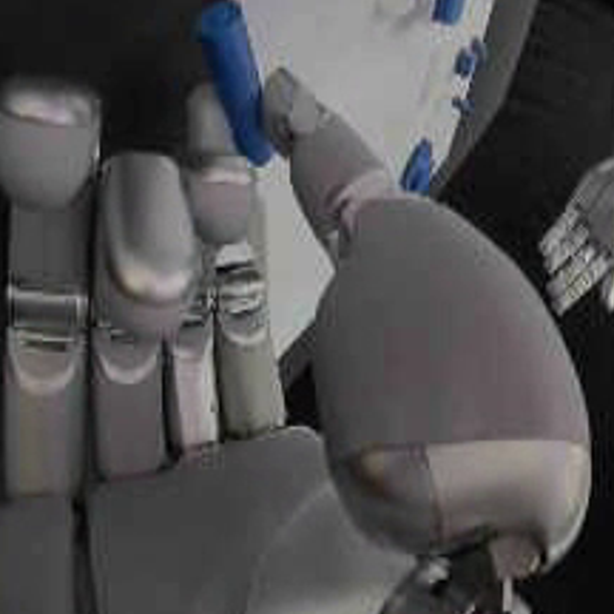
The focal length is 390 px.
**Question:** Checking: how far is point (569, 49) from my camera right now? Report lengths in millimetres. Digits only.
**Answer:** 1576

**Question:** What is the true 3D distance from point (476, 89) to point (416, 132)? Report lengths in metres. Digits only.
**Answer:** 0.224

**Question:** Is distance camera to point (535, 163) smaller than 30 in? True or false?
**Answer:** false

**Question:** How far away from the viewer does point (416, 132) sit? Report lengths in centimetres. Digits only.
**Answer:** 35.9

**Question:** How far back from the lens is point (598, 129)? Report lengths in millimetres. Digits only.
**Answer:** 1325

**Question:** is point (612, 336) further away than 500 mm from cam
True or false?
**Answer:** true

